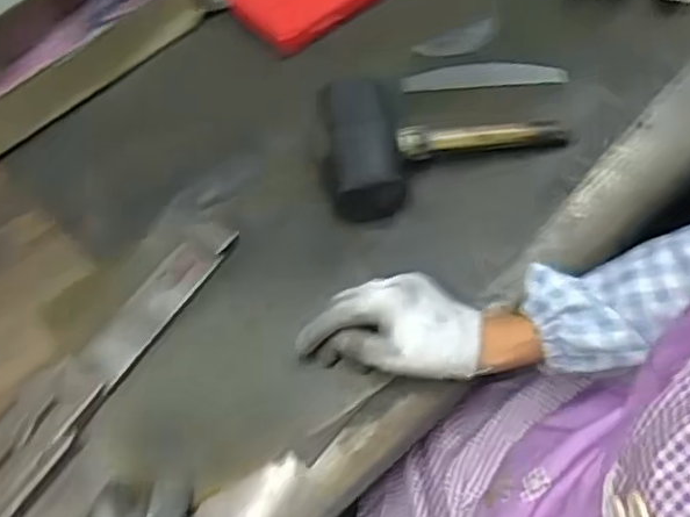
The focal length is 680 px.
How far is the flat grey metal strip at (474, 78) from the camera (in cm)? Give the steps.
Edges: (400, 82), (566, 71)
Actual size ≈ 16.6 cm
Size in pixels = √((566 - 400)² + (82 - 71)²) = 166 px
Depth = focal length · actual size / size in pixels = 680 · 16.6 / 166 = 68.0 cm
